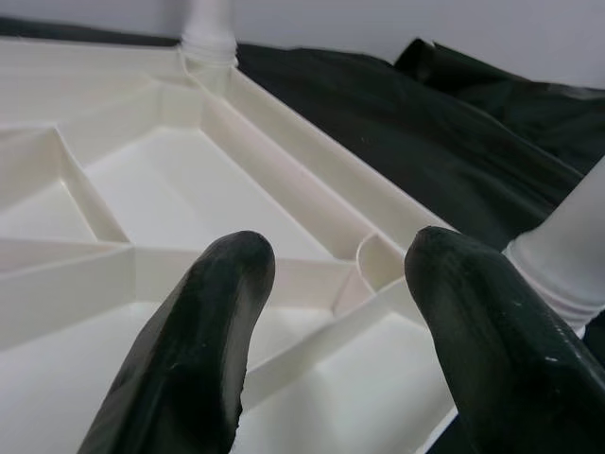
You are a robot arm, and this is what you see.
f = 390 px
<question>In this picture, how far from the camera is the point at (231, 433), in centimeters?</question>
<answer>6.5cm.</answer>
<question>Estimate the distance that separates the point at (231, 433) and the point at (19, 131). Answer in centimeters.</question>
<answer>Just about 20.4cm.</answer>
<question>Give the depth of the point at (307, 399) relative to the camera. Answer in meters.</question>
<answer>Its depth is about 0.147m.</answer>
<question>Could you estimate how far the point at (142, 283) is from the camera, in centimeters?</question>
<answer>15.8cm from the camera.</answer>
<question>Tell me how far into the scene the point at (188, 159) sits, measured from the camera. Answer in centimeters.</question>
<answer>I'd say 25.6cm.</answer>
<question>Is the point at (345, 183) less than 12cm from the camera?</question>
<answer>no</answer>
